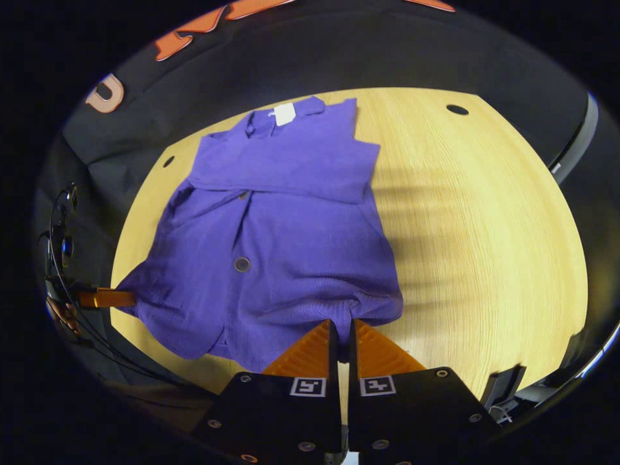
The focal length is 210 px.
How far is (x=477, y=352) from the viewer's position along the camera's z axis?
0.432 ft

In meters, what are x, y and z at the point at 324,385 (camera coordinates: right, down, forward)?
(0.003, 0.069, 0.061)

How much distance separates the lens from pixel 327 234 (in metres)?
0.238

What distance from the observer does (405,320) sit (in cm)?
17.9

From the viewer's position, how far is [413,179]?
0.253 meters

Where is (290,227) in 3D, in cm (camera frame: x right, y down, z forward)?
(-2.4, -0.7, 25.6)

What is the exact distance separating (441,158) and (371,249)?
20.8cm

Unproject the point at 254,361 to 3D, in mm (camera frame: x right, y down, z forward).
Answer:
(-65, 157, 179)

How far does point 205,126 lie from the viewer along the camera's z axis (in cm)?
56.1

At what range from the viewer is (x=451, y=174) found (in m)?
0.240

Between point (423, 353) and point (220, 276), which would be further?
point (220, 276)

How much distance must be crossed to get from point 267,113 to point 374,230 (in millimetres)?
454

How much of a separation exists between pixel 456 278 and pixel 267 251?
0.224 metres

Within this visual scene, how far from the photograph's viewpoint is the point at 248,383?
6.2cm

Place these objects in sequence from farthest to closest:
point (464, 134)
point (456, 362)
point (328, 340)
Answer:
point (464, 134), point (456, 362), point (328, 340)

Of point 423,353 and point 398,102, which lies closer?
point 423,353

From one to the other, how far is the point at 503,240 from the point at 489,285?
0.072 m

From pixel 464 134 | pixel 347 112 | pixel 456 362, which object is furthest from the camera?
pixel 347 112

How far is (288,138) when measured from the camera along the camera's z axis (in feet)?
1.152

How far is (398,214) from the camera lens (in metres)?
0.236

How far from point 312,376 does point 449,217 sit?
0.242 metres

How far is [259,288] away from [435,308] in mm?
197

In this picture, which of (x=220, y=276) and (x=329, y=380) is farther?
(x=220, y=276)
